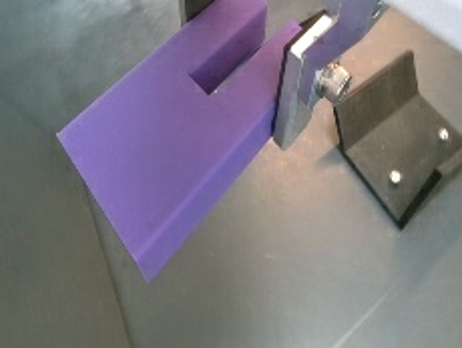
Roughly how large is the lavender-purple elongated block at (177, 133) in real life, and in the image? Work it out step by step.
Physical size ≈ 10.7 cm
Endpoints: (103, 208), (289, 22)
Size in pixels = √((289 − 103)² + (208 − 22)²) = 263 px
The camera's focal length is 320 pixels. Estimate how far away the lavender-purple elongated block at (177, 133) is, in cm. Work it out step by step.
Distance = focal length × physical size / size in pixels = 320 × 10.7 / 263 = 13.0 cm
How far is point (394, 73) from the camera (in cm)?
34.7
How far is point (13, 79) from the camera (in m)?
0.310
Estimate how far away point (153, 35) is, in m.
0.356
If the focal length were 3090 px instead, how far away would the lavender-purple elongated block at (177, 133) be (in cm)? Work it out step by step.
Distance = focal length × physical size / size in pixels = 3090 × 10.7 / 263 = 125.7 cm
